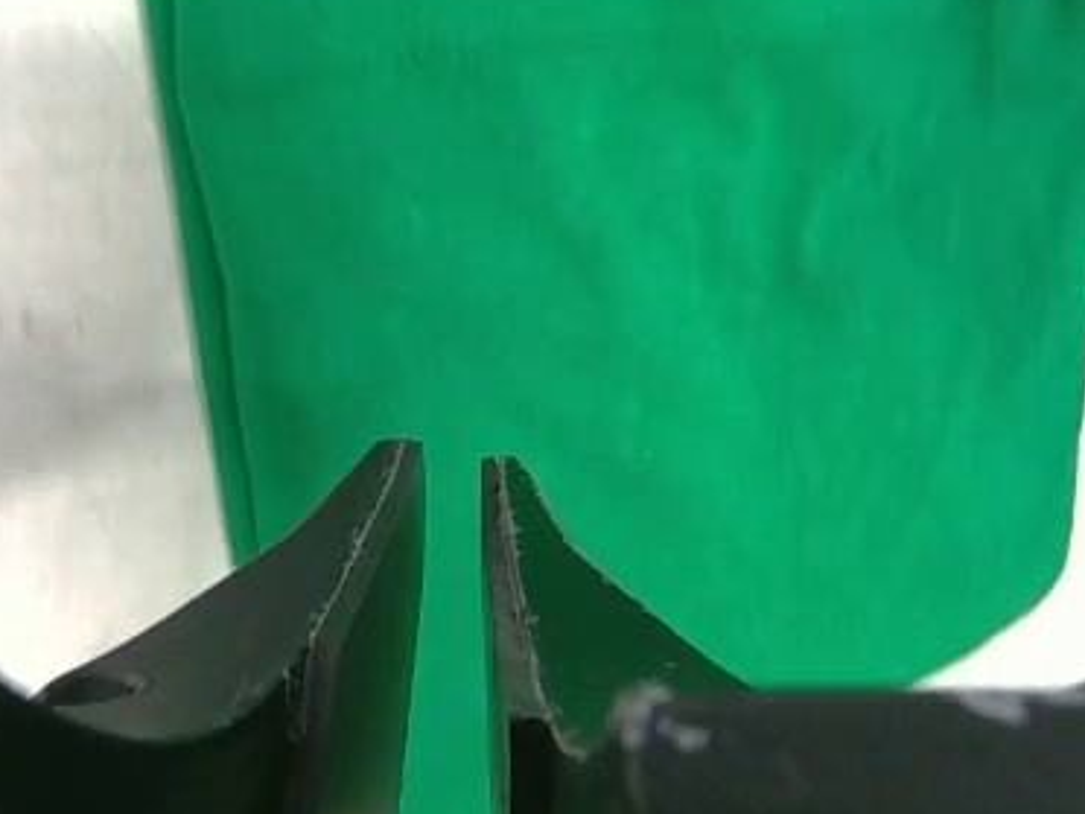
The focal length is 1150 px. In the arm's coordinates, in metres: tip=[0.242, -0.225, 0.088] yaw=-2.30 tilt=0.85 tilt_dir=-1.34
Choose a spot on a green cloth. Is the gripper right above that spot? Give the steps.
Green cloth: pixel (631, 42)
Going straight down, the gripper lands at: (249, 366)
Offset right in the image ≈ 0.080 m
Offset up in the image ≈ 0.059 m
Image right, in the arm's axes = (cos(yaw), sin(yaw)) = (cos(-2.30), sin(-2.30)) = (-0.666, -0.746)
Image up, in the arm's axes = (-sin(yaw), cos(yaw)) = (0.746, -0.666)
Move = offset right × image right + offset up × image up = 0.080 × (-0.666, -0.746) + 0.059 × (0.746, -0.666) = (-0.009, -0.099) m
Goal = tip + move = (0.242, -0.225) + (-0.009, -0.099) = (0.233, -0.324) m
Distance to move = √((-0.009)² + (-0.099)²) = 0.099 m
Lined up (within 0.02 m)? 0.099 ≥ 0.02, so no
